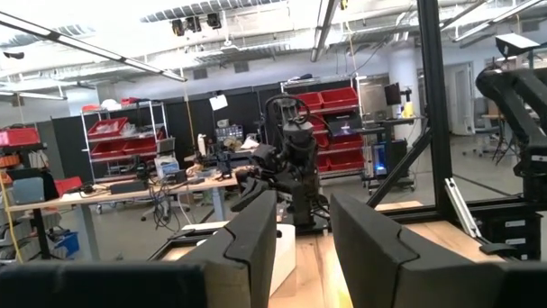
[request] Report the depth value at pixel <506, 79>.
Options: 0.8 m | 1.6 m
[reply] 0.8 m
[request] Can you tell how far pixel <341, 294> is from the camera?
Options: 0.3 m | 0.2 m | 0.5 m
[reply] 0.5 m
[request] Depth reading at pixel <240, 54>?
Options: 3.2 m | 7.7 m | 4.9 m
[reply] 4.9 m
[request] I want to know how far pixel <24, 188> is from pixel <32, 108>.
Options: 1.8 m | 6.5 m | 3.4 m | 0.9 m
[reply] 3.4 m
